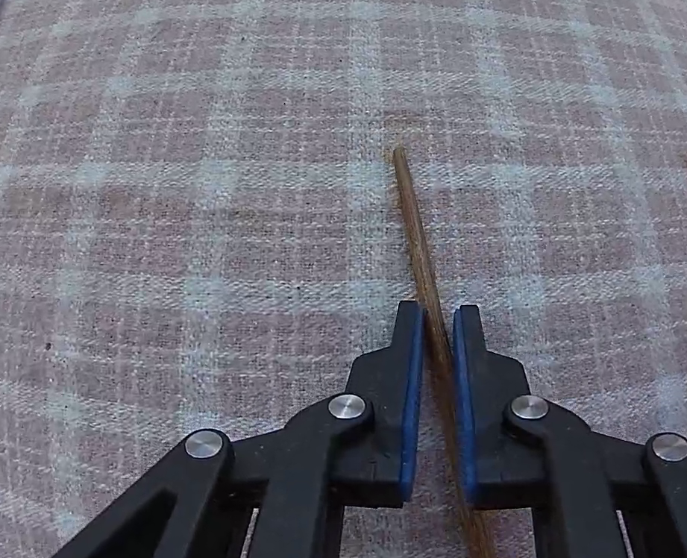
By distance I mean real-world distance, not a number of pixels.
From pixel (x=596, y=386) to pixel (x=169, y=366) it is 0.127m.
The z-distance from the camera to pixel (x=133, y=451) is 0.121m.
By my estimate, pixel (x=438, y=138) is 0.146m from the camera.
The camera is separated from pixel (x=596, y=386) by 0.124m.
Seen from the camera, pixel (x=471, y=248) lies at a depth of 0.136m.
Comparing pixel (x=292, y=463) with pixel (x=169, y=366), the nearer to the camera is pixel (x=292, y=463).
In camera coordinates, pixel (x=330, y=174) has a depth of 0.143m.
